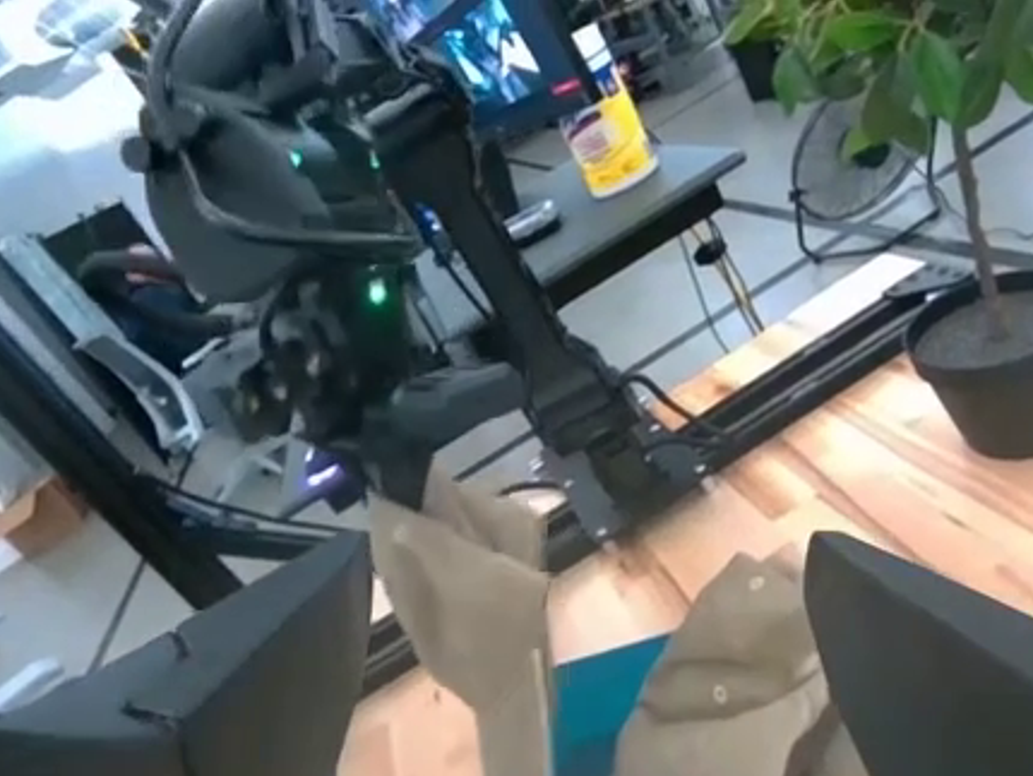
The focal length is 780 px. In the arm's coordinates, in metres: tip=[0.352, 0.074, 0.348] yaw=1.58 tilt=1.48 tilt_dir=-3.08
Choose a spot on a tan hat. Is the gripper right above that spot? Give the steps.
Tan hat: at (457, 548)
Where the gripper would land: below the image
Gap right in the image ≈ -0.119 m
Gap up in the image ≈ 0.235 m
Image right, in the arm's axes = (cos(yaw), sin(yaw)) = (cos(1.58), sin(1.58)) = (-0.009, 1.000)
Image up, in the arm's axes = (-sin(yaw), cos(yaw)) = (-1.000, -0.009)
Move = gap right * image right + gap up * image up = -0.119 * (-0.009, 1.000) + 0.235 * (-1.000, -0.009) = (-0.234, -0.121) m
New position = tip + move = (0.352, 0.074) + (-0.234, -0.121) = (0.118, -0.047) m
Distance to move = sqrt((-0.234)^2 + (-0.121)^2) = 0.263 m
Lined up (within 0.02 m)? 0.263 >= 0.02, so no
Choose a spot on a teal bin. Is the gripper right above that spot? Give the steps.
Teal bin: at (601, 681)
Where the gripper would land: below the image
Gap right in the image ≈ -0.124 m
Gap up in the image ≈ 0.309 m
Image right, in the arm's axes = (cos(yaw), sin(yaw)) = (cos(1.58), sin(1.58)) = (-0.009, 1.000)
Image up, in the arm's axes = (-sin(yaw), cos(yaw)) = (-1.000, -0.009)
Move = gap right * image right + gap up * image up = -0.124 * (-0.009, 1.000) + 0.309 * (-1.000, -0.009) = (-0.308, -0.127) m
New position = tip + move = (0.352, 0.074) + (-0.308, -0.127) = (0.044, -0.053) m
Distance to move = sqrt((-0.308)^2 + (-0.127)^2) = 0.333 m
Lined up (within 0.02 m)? 0.333 >= 0.02, so no
